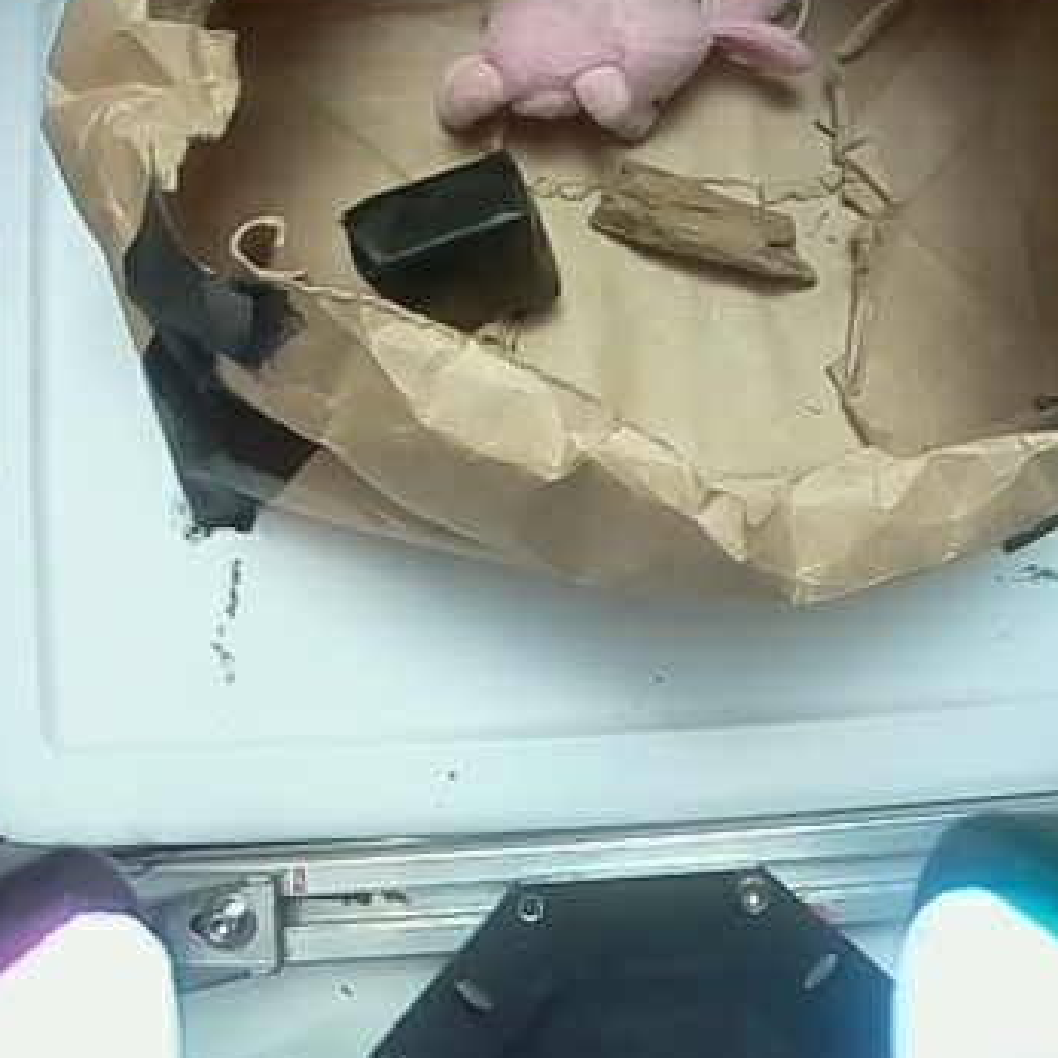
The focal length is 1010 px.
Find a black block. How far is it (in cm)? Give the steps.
Pixel: (452, 230)
Edge pixels: (370, 284), (542, 223)
Size in pixels = sqrt((542 - 370)^2 + (284 - 223)^2) = 182 px
Actual size ≈ 4.8 cm
Depth = focal length * actual size / size in pixels = 1010 * 4.8 / 182 = 26.6 cm
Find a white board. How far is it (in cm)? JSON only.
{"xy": [644, 678], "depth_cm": 29.2}
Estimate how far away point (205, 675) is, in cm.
29.7
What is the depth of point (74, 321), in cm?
30.8
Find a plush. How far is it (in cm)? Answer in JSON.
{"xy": [611, 41], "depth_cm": 27.1}
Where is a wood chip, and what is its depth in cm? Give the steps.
Pixel: (705, 224)
Edge pixels: (602, 192), (802, 259)
Size in pixels = sqrt((802 - 602)^2 + (259 - 192)^2) = 211 px
Actual size ≈ 6.3 cm
Depth = focal length * actual size / size in pixels = 1010 * 6.3 / 211 = 30.2 cm
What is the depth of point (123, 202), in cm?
19.5
